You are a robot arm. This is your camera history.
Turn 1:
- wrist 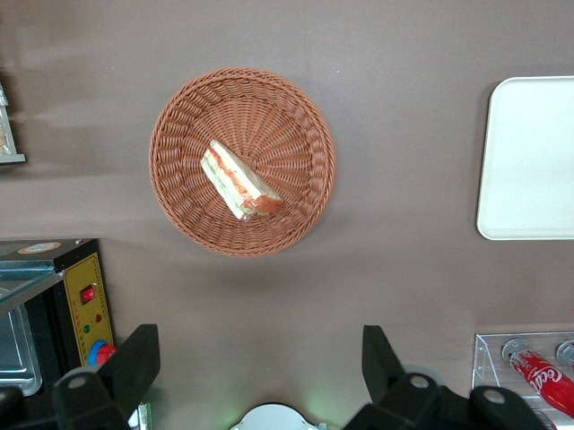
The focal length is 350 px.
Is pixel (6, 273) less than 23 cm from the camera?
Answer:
no
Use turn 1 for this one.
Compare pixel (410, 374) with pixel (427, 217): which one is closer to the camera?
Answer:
pixel (410, 374)
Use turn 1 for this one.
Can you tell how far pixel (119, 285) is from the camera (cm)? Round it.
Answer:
65
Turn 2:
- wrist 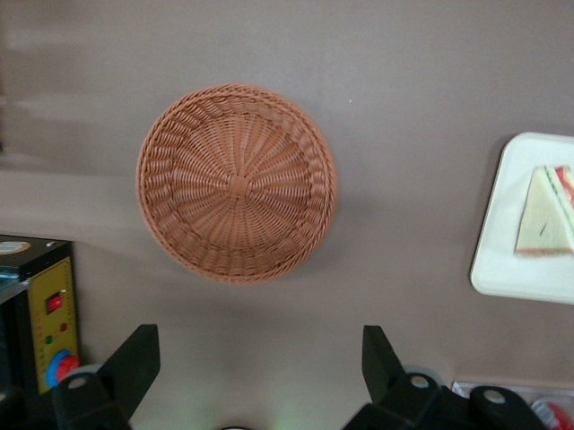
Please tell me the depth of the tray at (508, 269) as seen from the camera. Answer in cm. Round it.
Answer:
58
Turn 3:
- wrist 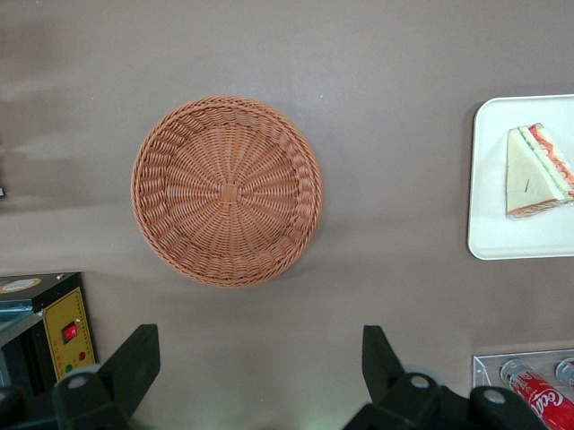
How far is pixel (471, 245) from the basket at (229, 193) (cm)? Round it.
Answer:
42
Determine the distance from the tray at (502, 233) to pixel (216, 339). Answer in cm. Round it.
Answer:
53
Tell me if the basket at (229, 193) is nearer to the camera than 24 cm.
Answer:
no
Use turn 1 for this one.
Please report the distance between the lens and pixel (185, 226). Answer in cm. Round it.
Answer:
57
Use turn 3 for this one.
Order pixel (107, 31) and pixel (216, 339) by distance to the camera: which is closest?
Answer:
pixel (107, 31)
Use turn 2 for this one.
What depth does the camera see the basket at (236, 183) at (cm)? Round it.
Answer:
54
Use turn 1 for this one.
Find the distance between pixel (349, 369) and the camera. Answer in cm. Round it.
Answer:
68
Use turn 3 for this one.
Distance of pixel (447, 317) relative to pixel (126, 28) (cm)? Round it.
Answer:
72
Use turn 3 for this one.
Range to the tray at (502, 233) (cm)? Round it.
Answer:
59
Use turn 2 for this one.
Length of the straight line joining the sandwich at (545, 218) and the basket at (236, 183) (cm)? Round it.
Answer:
47
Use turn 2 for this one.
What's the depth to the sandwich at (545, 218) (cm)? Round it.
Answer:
52
